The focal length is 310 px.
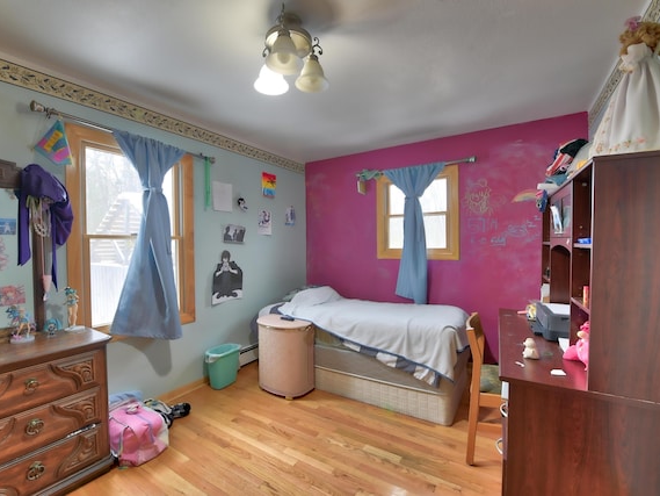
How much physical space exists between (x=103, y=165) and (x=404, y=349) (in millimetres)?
2594

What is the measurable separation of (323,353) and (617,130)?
2399 millimetres

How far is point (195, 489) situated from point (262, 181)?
2.69m

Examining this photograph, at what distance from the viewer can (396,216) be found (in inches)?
137

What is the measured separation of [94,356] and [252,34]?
193 cm

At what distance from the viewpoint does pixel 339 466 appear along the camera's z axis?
1808 mm

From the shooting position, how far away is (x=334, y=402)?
8.38ft

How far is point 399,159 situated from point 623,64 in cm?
227

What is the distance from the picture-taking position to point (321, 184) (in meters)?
3.94

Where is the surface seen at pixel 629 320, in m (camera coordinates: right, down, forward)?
(0.99, 0.24, 1.00)

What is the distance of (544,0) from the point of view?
52.7 inches

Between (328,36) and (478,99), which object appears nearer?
(328,36)

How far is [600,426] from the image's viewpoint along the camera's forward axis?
1.05 metres

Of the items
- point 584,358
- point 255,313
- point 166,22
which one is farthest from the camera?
point 255,313

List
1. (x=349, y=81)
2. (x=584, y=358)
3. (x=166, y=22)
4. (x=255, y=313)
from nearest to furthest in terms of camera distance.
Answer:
(x=584, y=358)
(x=166, y=22)
(x=349, y=81)
(x=255, y=313)

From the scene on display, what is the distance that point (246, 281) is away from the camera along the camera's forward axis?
10.6 ft

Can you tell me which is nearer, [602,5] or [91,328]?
[602,5]

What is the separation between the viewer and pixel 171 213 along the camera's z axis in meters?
2.64

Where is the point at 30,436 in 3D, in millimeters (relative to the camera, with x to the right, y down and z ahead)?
(-1452, 912, 1496)

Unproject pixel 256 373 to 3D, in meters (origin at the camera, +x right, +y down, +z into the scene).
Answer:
(-0.74, 1.27, 3.10)

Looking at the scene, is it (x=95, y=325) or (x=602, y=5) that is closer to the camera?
(x=602, y=5)

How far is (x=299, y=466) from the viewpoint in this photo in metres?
1.81

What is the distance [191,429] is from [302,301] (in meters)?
1.39
